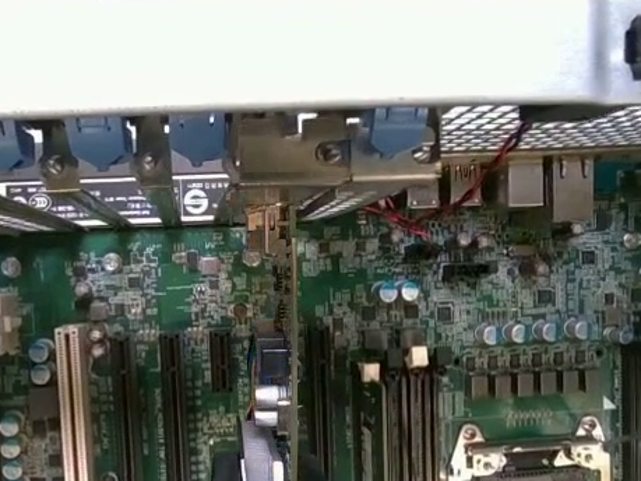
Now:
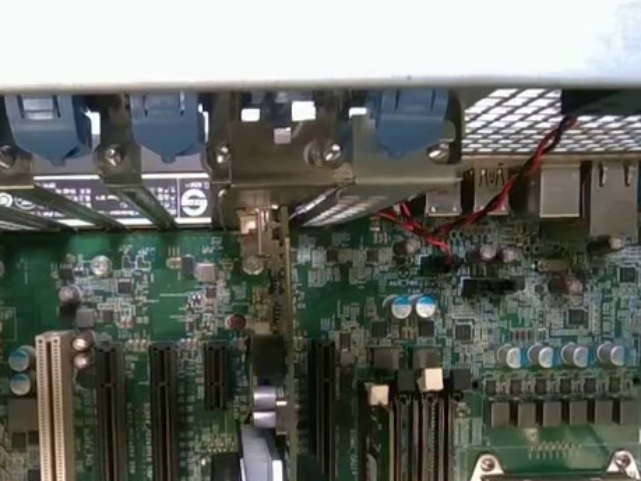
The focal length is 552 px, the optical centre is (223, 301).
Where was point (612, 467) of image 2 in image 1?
[580, 431]
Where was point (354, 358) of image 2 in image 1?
[346, 341]
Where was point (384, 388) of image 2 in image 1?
[376, 365]
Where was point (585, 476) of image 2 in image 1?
[557, 440]
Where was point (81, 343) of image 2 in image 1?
[97, 334]
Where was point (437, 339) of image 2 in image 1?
[422, 320]
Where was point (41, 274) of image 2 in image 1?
[56, 272]
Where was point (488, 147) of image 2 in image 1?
[461, 146]
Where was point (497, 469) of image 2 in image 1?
[479, 437]
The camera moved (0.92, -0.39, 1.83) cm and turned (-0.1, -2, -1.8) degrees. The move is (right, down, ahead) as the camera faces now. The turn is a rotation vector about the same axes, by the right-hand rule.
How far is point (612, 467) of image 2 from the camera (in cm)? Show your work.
Match in image 1: (580, 431)
Lens distortion: small
With the camera's turn undone = (580, 431) rotated by (0.1, 2, 1.8) degrees = (603, 445)
Disparity in y = 445 - 467 = -22 px
Pixels from centre = 445 - 301 = 144 px
Depth = (focal length * move down - pixels from centre * move ahead) / disparity = (552 * (-0.39) - 144 * 1.83) / (-22) = (-215.28 - 263.52) / (-22) = -478.8 / (-22) = 21.8 cm
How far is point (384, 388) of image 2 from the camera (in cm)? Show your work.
Match in image 1: (376, 365)
Lens distortion: small
With the camera's turn undone = (376, 365) rotated by (0.1, 2, 1.8) degrees = (395, 370)
Disparity in y = 370 - 388 = -18 px
Pixels from centre = 370 - 301 = 69 px
Depth = (focal length * move down - pixels from centre * move ahead) / disparity = (552 * (-0.39) - 69 * 1.83) / (-18) = (-215.28 - 126.27) / (-18) = -341.55 / (-18) = 19.0 cm
